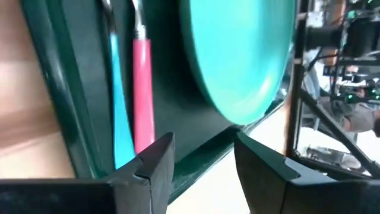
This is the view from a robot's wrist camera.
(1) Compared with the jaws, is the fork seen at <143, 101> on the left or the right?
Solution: Left
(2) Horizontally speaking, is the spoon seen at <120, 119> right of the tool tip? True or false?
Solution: False
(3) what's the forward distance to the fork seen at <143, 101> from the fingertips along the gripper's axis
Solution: 4.6 centimetres
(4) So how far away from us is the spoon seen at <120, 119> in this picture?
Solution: 14.3 centimetres
